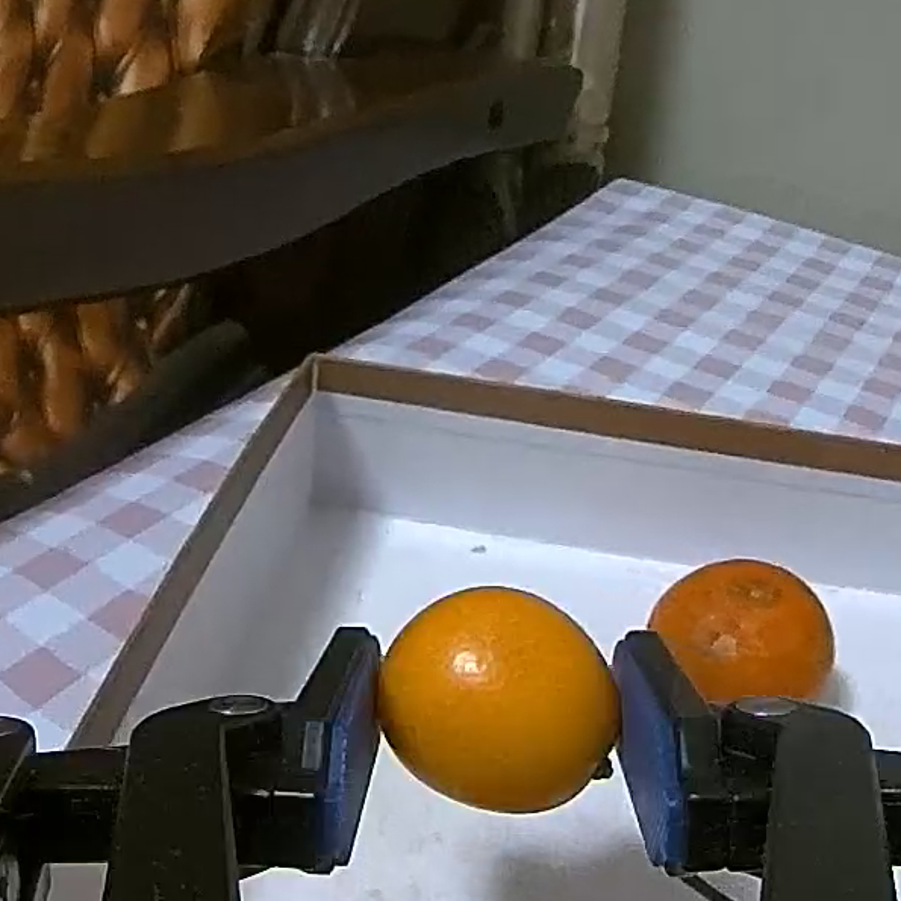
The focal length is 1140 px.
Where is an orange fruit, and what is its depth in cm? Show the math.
Pixel: (495, 695)
Opposite edges: (397, 638), (599, 762)
Apparent span = √((599 − 397)² + (762 − 638)²) = 237 px
Real span ≈ 3.0 cm
Depth = focal length × real span / apparent span = 1140 × 3.0 / 237 = 14.4 cm
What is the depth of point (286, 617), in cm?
26.1
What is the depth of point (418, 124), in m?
0.47
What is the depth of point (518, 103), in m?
0.54
